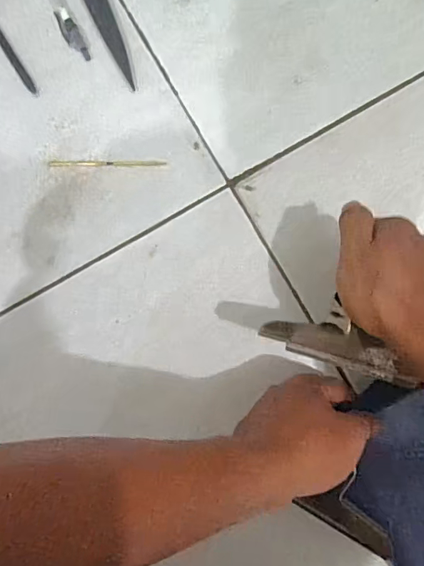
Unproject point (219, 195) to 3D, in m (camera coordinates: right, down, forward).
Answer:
(0.007, -0.079, 0.413)

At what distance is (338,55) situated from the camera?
16.53 inches

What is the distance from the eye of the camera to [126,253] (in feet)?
1.34

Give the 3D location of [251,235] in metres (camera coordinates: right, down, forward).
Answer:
(0.035, -0.043, 0.412)

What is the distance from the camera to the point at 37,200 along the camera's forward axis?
40.8 cm

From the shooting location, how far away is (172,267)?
0.41m

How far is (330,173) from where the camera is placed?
1.392 ft

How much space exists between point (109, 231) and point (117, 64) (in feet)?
0.49

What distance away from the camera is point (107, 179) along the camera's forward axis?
41.1 centimetres

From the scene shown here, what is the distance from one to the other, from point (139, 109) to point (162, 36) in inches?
2.71

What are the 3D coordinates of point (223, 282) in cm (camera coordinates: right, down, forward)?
(1.0, -0.1, 40.8)

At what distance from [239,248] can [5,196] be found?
0.21 metres

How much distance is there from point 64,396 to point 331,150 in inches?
12.49

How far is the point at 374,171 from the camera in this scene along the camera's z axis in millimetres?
425

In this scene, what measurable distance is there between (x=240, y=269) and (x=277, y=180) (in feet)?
0.29

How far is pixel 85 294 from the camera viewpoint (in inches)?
15.58

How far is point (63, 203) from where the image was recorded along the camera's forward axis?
409 mm

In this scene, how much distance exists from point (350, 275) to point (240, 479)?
14.9cm
